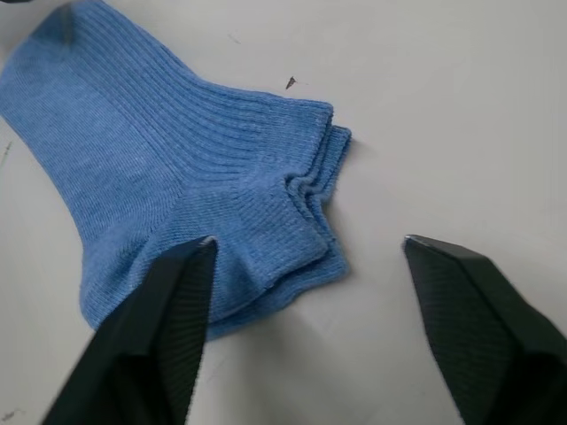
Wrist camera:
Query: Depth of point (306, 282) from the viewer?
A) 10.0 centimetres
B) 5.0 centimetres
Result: A
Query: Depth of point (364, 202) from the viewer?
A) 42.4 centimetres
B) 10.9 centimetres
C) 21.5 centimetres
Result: B
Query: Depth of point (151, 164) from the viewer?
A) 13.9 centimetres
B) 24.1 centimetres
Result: A
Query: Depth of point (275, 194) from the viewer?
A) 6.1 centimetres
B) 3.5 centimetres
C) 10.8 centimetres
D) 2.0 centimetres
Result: C
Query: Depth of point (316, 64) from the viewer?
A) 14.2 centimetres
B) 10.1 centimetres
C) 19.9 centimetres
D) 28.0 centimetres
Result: A
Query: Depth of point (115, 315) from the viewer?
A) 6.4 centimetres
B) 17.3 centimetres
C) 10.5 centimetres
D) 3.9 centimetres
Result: A
